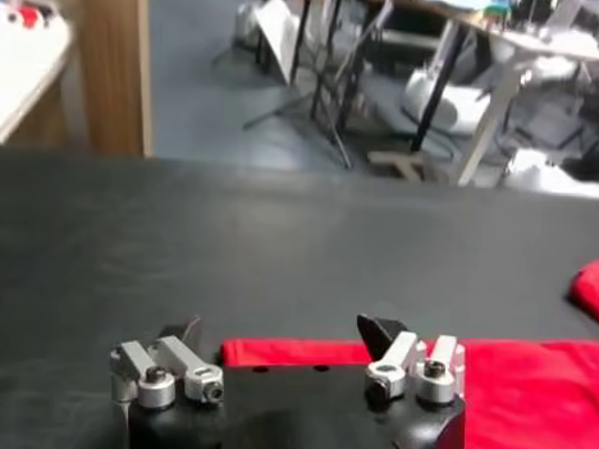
Along the viewing direction, how far away is the surface at (x=519, y=292)?

0.374 m

If I'm looking through this camera, how far away is the surface at (x=108, y=357)?

0.240 m

Please report the distance between the lens and the surface at (x=549, y=406).

0.284 m

From where this photo was taken, how far away is the surface at (x=188, y=221)?

0.353 m

What's the as-the-crow-flies distance from the surface at (x=549, y=406) to the surface at (x=552, y=443)?

0.027 m

Tell me the distance from the camera to the surface at (x=552, y=443).

0.263 m

What's the camera's distance to the surface at (x=293, y=82)?

2.959 m

Can you tell how far the surface at (x=557, y=157) is from the camera?

2.202 m

